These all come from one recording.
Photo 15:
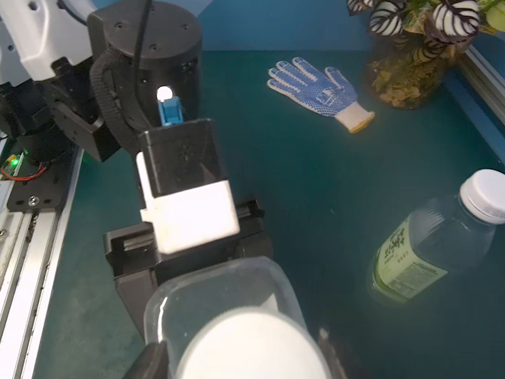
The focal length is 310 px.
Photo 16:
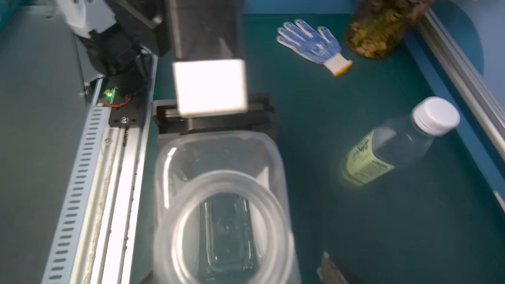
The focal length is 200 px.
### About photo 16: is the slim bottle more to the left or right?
Right

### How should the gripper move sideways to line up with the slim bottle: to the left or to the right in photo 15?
Right

